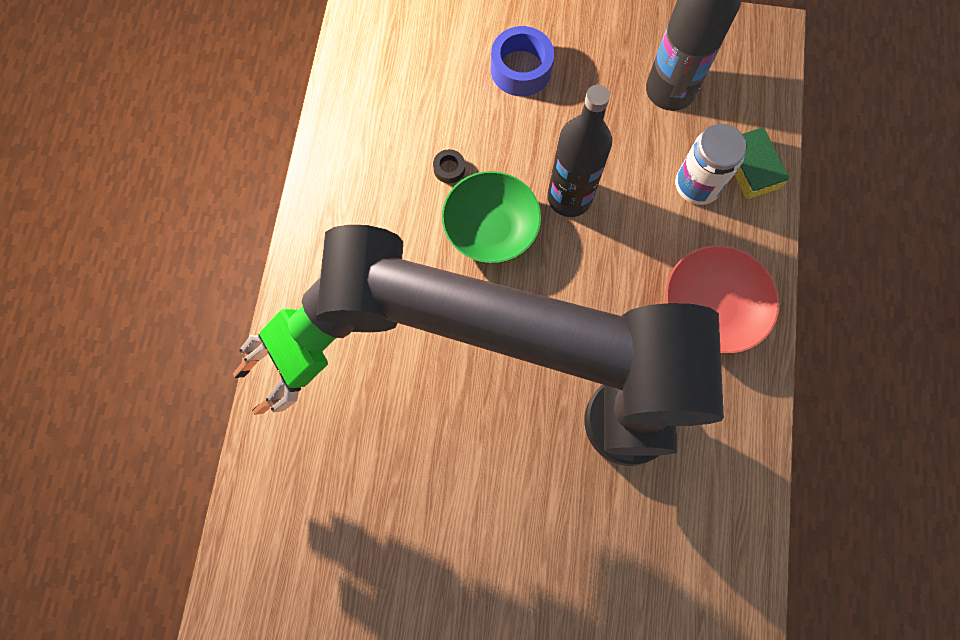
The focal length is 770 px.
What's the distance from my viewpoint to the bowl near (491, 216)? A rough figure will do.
Approx. 1258 mm.
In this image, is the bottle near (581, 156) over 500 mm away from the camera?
Yep.
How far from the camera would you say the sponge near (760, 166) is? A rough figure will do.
Approx. 1251 mm.
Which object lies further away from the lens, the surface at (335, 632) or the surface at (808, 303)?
The surface at (808, 303).
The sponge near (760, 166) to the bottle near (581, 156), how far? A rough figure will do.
Approx. 361 mm.
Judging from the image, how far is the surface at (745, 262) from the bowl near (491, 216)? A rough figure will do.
Approx. 411 mm.
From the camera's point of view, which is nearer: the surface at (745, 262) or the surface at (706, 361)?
The surface at (706, 361).
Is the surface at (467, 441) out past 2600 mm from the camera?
Nope.
